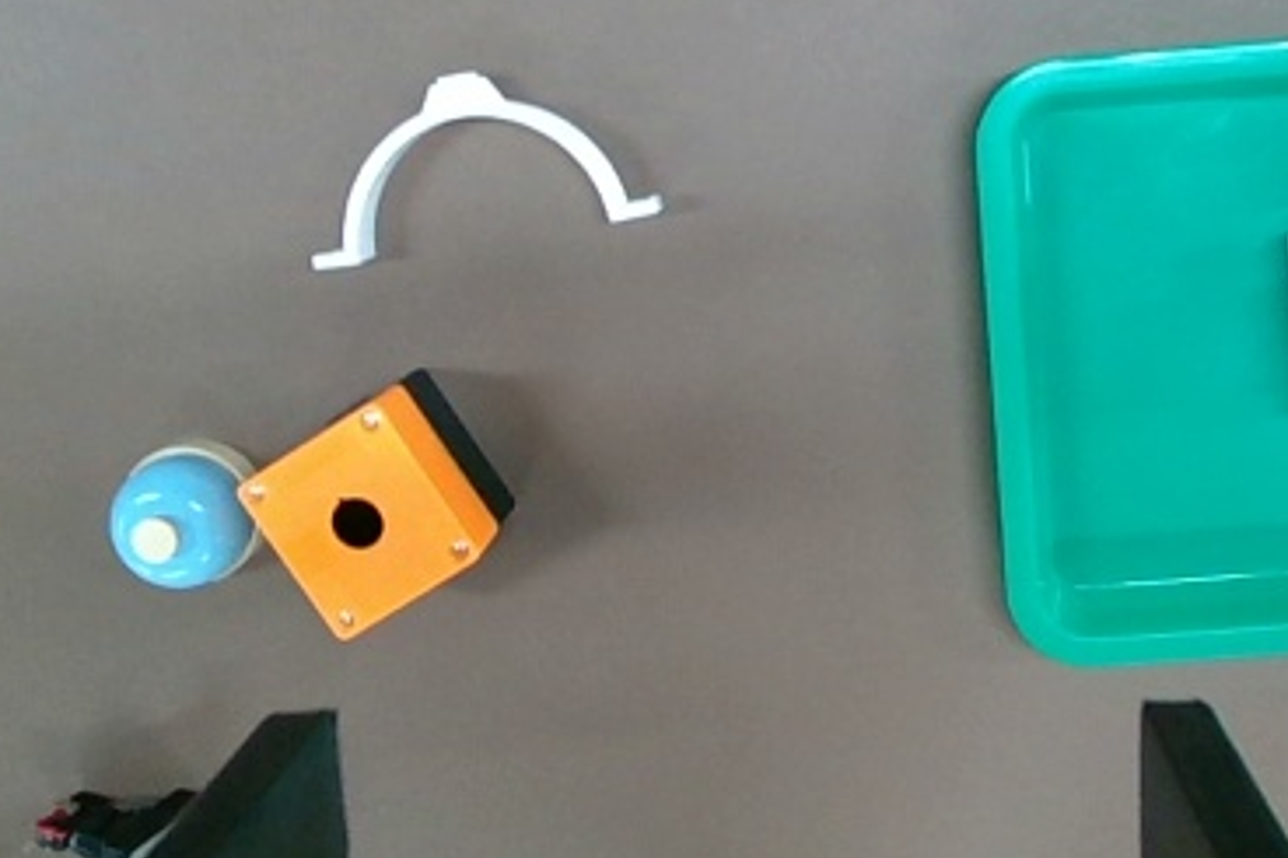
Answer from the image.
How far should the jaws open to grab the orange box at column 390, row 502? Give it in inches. 3.6 inches or so.
